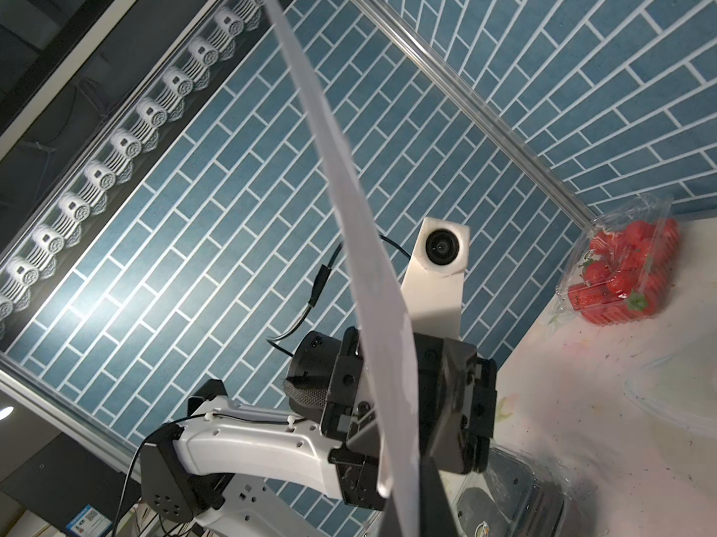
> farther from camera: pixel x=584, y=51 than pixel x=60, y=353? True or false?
False
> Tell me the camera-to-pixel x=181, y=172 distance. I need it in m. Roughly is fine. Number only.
0.75
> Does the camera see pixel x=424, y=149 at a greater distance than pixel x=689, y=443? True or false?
True
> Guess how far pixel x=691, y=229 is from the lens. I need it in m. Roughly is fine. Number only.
0.45
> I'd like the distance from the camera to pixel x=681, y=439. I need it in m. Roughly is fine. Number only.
0.30
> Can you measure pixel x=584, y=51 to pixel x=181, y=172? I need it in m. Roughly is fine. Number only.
0.75
